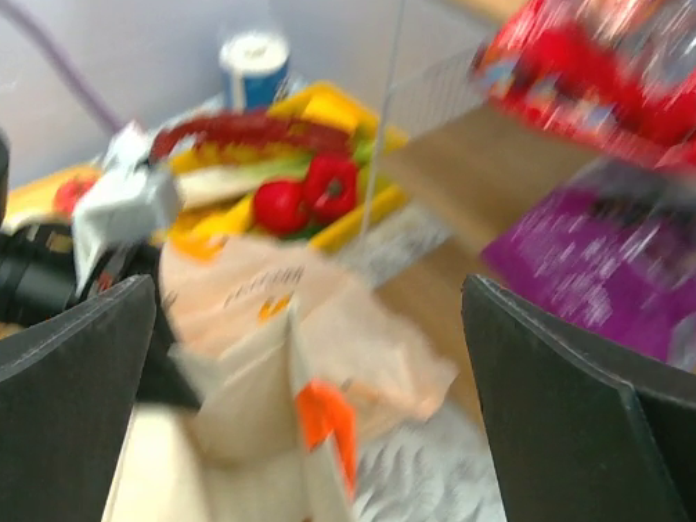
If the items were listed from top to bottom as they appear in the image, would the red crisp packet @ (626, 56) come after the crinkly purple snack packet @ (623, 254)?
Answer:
No.
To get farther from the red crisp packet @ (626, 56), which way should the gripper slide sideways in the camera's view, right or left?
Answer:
Left.
